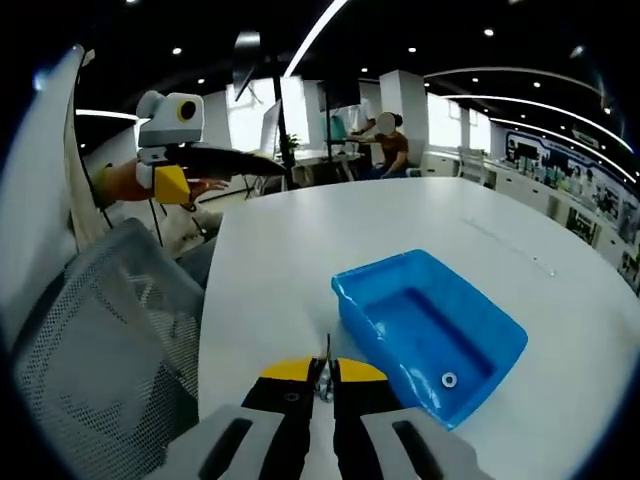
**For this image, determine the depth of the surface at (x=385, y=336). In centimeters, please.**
19.5 centimeters.

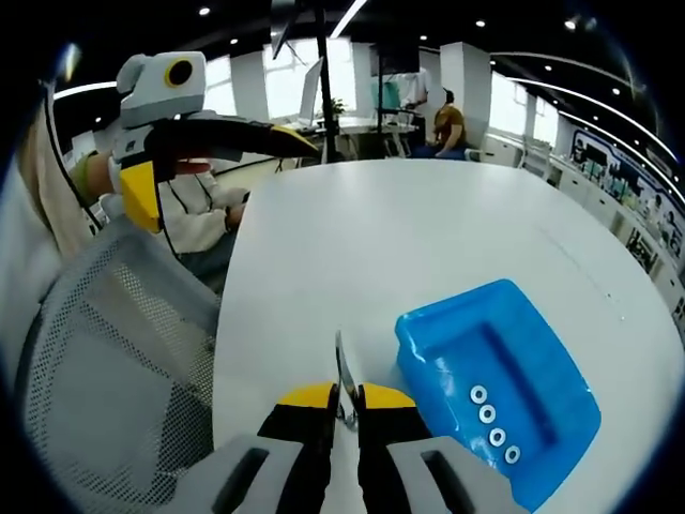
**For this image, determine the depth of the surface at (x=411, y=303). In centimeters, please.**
22.3 centimeters.

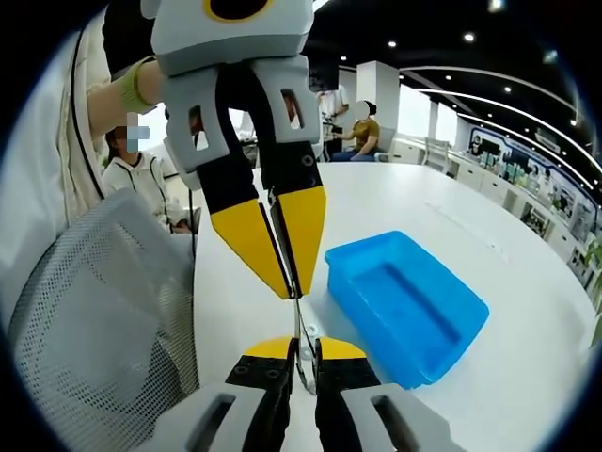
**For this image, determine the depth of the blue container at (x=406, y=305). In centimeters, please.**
20.8 centimeters.

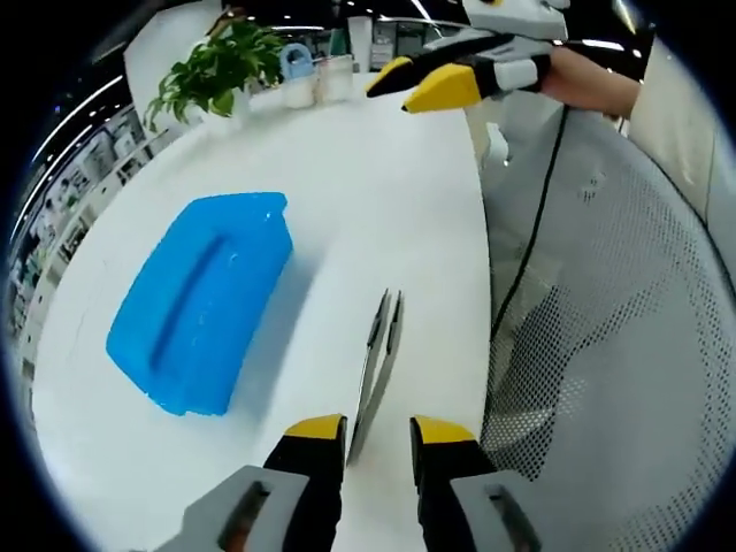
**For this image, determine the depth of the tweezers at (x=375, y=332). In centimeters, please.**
15.9 centimeters.

